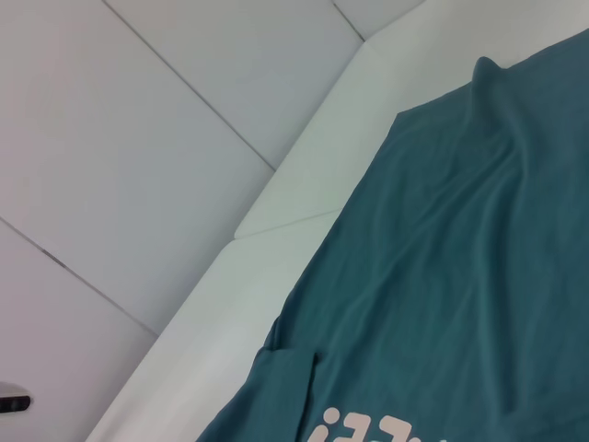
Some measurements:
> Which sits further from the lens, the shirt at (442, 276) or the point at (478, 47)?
the point at (478, 47)
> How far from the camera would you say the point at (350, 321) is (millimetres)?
roughly 525mm
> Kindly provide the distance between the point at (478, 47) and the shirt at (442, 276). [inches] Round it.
roughly 17in
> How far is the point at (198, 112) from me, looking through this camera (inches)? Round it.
roughly 42in
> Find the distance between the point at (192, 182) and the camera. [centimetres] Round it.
roughly 105cm
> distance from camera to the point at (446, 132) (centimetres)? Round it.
roughly 65cm
